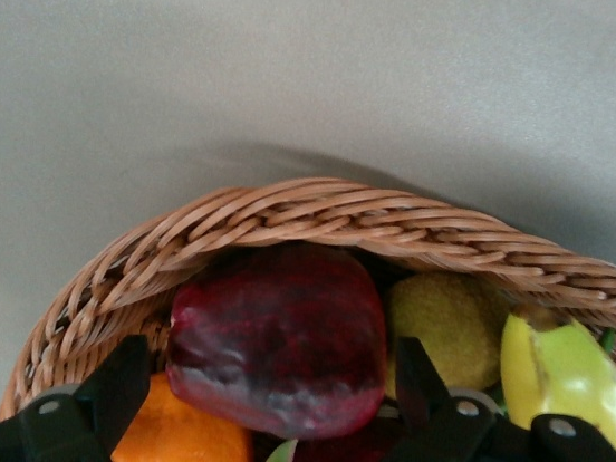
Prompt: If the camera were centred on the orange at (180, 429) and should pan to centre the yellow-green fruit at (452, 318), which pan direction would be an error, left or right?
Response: Left.

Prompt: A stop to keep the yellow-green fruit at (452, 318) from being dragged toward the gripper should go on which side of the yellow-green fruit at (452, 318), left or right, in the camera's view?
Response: Left.

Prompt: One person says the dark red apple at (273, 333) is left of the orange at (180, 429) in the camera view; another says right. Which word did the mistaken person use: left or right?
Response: Left.

